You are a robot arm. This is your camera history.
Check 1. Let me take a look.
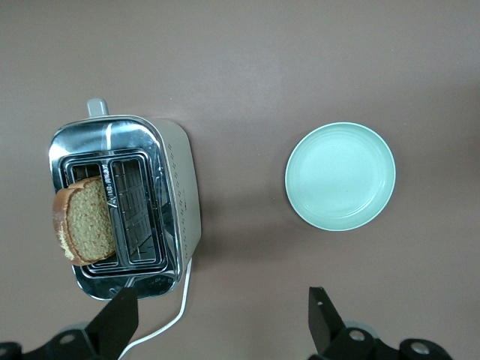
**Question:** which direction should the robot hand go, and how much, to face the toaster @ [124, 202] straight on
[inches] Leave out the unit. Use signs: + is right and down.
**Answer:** [-5.8, -0.7]

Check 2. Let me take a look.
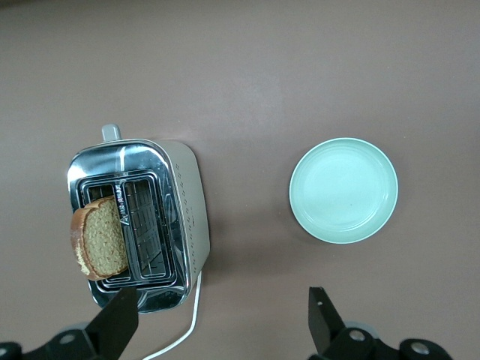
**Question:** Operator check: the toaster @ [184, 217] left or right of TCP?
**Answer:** left

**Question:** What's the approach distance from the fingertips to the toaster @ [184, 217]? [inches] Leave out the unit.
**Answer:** 9.8

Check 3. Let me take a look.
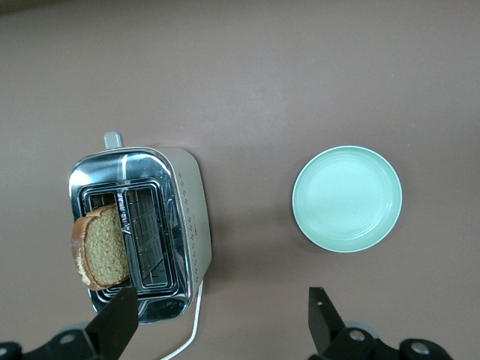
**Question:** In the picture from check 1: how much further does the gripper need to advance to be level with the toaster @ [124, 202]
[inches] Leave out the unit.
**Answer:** 8.7

